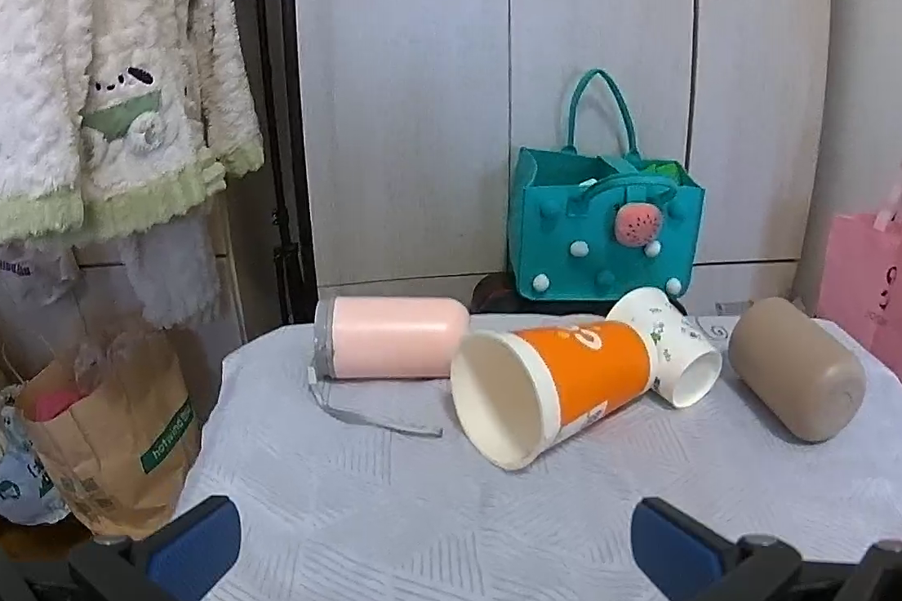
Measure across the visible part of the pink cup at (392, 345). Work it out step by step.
True size: about 6.4 cm
Edges: (392, 296), (392, 380)
Size in the image = 380 - 296 = 84 px
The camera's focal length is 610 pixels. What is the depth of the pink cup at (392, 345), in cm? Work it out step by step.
Depth = focal length * true size / size in the image = 610 * 6.4 / 84 = 46.5 cm
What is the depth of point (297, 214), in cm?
106.9
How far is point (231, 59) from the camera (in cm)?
82.9
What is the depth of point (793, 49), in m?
0.956
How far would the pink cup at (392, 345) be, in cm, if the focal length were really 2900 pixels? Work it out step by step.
Depth = focal length * true size / size in the image = 2900 * 6.4 / 84 = 221.0 cm
